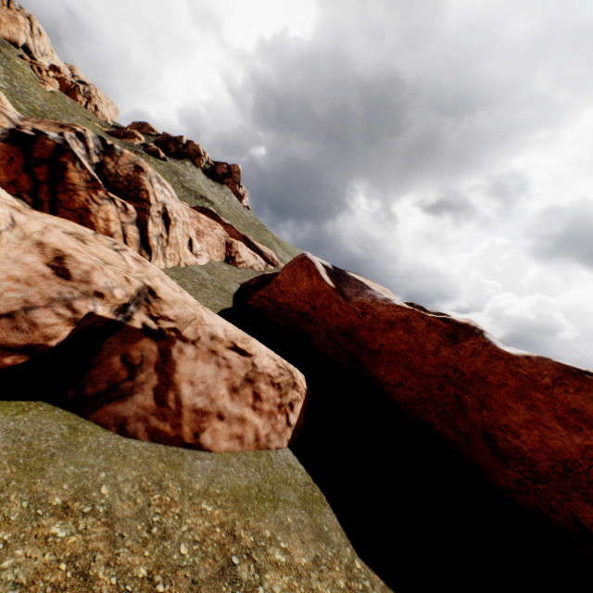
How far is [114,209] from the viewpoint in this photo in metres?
17.0

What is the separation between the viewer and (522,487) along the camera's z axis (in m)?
14.0

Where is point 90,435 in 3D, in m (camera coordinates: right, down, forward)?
(-5.10, 3.45, 7.34)

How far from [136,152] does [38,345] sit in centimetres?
5768

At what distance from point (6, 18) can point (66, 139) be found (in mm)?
71304

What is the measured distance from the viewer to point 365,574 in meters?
7.82

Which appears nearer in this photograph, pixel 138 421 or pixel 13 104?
pixel 138 421

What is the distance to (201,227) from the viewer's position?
96.8 ft

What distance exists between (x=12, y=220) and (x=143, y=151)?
188 ft

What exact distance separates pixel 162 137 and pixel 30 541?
7573 centimetres

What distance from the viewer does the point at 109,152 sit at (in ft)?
61.6

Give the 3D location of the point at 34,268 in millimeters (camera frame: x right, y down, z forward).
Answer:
(-6383, -689, 7230)

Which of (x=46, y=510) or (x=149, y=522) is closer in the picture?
(x=46, y=510)

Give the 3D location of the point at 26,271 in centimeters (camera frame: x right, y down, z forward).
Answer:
(-643, -61, 706)

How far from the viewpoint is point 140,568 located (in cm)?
565

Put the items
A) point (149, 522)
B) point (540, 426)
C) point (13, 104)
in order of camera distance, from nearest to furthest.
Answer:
1. point (149, 522)
2. point (540, 426)
3. point (13, 104)

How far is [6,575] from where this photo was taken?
4.66 m

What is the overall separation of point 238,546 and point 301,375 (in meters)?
6.75

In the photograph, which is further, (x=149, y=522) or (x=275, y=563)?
(x=275, y=563)

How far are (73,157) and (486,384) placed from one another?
78.6 feet

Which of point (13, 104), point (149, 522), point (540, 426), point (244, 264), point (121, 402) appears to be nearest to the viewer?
point (149, 522)

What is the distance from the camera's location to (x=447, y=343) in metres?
15.5

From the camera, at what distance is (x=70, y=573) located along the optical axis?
5.08 metres
